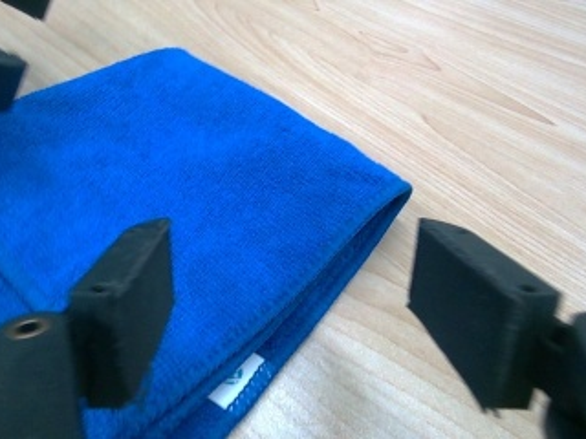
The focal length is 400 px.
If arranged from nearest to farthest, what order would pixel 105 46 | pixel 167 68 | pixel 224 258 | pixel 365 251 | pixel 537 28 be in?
1. pixel 224 258
2. pixel 365 251
3. pixel 167 68
4. pixel 105 46
5. pixel 537 28

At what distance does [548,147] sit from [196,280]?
0.202 metres

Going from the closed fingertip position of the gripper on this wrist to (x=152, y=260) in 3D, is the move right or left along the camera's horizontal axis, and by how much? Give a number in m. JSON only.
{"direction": "left", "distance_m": 0.028}

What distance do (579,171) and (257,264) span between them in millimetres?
181

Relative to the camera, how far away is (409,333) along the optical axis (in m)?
0.153

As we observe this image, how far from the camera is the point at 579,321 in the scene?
2.67 inches

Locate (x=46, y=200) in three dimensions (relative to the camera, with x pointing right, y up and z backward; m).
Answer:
(-0.097, 0.008, -0.149)

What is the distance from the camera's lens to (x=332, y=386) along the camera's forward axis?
138mm

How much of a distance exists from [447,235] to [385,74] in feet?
0.613

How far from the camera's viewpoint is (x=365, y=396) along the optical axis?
138 mm

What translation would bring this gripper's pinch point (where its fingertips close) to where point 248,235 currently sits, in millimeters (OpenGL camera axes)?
(-16, 0, -38)

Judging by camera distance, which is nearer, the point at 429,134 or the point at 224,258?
the point at 224,258

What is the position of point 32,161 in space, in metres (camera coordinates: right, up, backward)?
(-0.110, 0.024, -0.158)

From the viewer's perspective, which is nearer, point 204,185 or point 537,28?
point 204,185

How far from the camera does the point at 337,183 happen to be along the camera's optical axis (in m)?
0.159

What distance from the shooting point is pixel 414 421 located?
13.5 cm

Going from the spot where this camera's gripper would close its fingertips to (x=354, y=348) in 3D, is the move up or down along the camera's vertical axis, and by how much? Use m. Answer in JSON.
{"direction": "down", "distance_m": 0.040}

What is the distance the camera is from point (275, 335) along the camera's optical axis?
0.460 feet

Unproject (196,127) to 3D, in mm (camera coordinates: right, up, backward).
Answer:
(-44, 42, -178)

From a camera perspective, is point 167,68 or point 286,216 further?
point 167,68

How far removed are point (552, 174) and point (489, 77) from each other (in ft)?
0.270

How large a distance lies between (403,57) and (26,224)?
23.7cm

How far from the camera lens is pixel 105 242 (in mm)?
137

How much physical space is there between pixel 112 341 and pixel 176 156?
0.119 meters

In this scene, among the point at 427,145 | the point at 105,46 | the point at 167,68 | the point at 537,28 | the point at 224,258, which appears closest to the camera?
the point at 224,258

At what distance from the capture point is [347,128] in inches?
8.56

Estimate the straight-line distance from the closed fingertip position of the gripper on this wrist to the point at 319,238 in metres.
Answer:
0.036
